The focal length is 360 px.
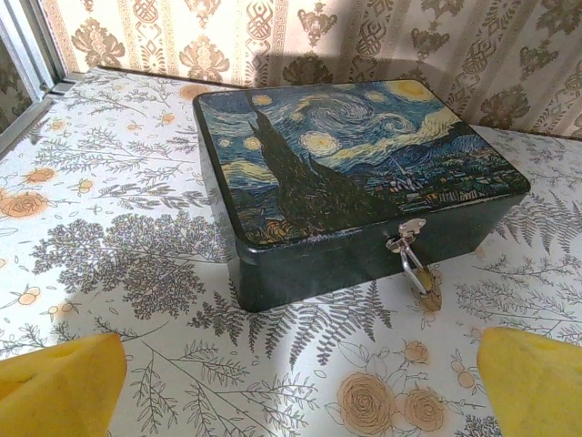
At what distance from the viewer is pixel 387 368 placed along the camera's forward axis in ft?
0.85

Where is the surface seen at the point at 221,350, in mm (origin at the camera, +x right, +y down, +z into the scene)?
(-52, 94, 254)

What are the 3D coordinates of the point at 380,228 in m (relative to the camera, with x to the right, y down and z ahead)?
(0.059, 0.006, 0.241)

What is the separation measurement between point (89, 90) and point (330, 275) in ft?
1.29

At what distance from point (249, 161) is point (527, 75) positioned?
42.4 centimetres

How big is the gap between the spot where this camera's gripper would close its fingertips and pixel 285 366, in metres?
0.17

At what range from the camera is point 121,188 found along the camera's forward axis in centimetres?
34.2

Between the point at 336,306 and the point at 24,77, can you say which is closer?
the point at 336,306

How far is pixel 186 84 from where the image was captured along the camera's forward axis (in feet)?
1.57

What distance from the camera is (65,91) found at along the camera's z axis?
1.533ft

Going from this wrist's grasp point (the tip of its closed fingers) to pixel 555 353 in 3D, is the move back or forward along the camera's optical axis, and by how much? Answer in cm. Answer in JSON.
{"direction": "back", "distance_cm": 2.0}

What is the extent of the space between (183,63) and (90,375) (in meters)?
0.49

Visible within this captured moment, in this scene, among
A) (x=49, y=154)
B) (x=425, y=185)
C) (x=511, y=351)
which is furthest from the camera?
(x=49, y=154)

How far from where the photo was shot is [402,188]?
0.865 ft

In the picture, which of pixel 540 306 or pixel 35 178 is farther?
pixel 35 178

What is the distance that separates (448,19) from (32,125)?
501 millimetres

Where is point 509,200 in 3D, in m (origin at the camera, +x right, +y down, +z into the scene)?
(0.171, -0.015, 0.279)

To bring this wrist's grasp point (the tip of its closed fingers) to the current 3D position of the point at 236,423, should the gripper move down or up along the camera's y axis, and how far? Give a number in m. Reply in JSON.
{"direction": "down", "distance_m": 0.096}

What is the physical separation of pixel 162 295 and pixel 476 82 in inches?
18.55

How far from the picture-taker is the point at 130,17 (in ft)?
1.46

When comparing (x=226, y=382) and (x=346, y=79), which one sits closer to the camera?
(x=226, y=382)

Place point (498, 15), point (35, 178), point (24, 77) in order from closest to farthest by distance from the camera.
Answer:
point (35, 178) < point (498, 15) < point (24, 77)

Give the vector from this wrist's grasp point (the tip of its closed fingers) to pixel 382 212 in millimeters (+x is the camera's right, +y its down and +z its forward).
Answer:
(59, -39, 151)

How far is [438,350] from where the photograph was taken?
273 mm

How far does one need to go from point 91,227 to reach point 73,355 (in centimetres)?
26.6

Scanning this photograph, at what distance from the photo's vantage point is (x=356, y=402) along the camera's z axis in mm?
242

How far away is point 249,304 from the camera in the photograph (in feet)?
0.87
